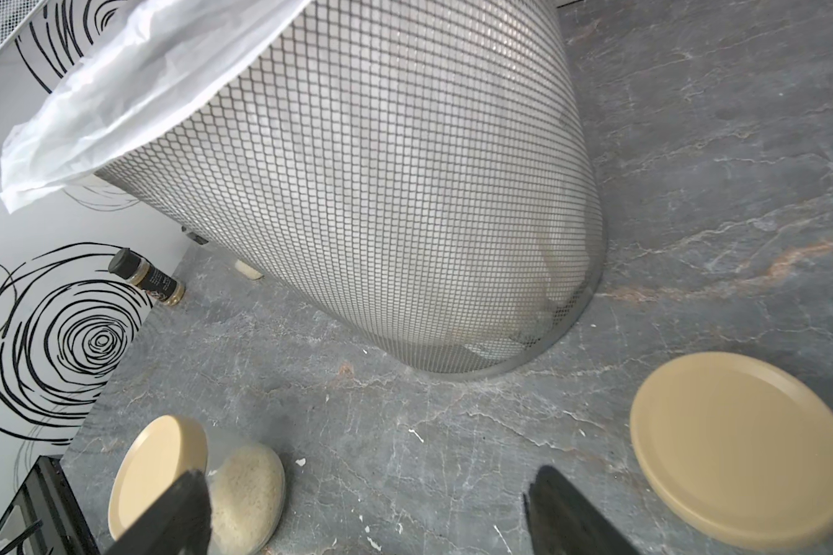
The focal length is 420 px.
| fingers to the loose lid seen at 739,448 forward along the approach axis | 7.7 centimetres |
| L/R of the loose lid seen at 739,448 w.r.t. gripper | Right |
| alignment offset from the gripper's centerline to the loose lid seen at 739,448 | 17.6 centimetres to the right, then 7.9 centimetres down |
